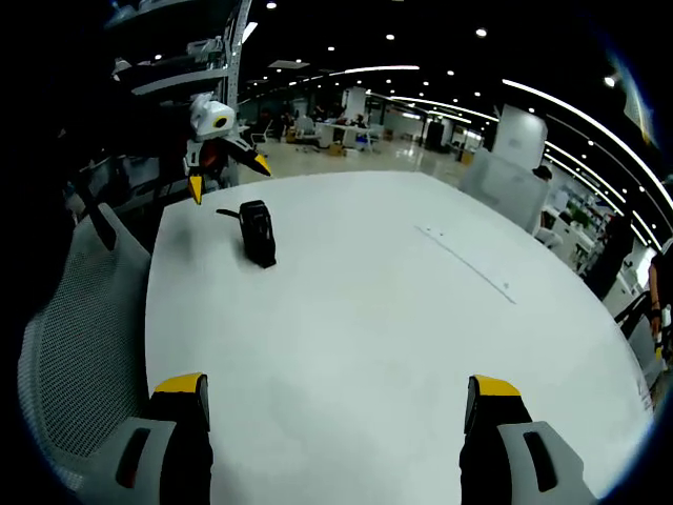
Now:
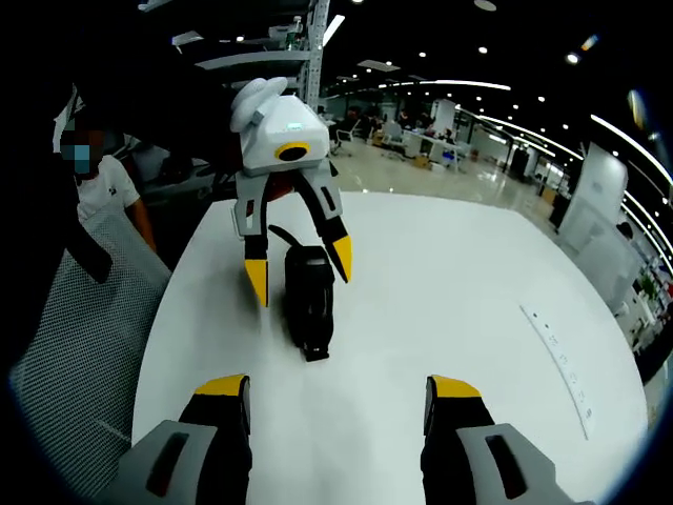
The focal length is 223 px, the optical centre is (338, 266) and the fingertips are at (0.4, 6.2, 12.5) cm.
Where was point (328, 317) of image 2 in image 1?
[271, 239]
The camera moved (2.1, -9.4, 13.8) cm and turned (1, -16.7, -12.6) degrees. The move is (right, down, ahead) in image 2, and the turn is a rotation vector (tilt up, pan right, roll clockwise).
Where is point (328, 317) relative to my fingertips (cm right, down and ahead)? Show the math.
Same point in image 1: (271, 239)
Lens distortion: small
With the camera's turn undone = (271, 239) rotated by (-1, 16.7, 12.6) degrees = (344, 237)
Parallax in y = 237 - 317 = -80 px
Pixels from centre = 237 - 266 = -29 px
Depth = (focal length · move down - pixels from centre · move ahead) / parallax = (223 · (-9.4) - (-29) · 13.8) / (-80) = (-2096.2 - (-400.2)) / (-80) = -1696 / (-80) = 21.2 cm
Right of the camera = (x - centre x) · depth / focal length = (328 - 338) · 21.2 / 223 = -1.0 cm
Down from the camera = (y - centre y) · depth / focal length = (317 - 266) · 21.2 / 223 = 4.8 cm
From the fingertips = (right, down, depth) - fingertips = (-1.0, 4.8, 21.2) - (0.4, 6.2, 12.5) = (-1.4, -1.4, 8.7) cm
Would closing now pinch that exact spot? no
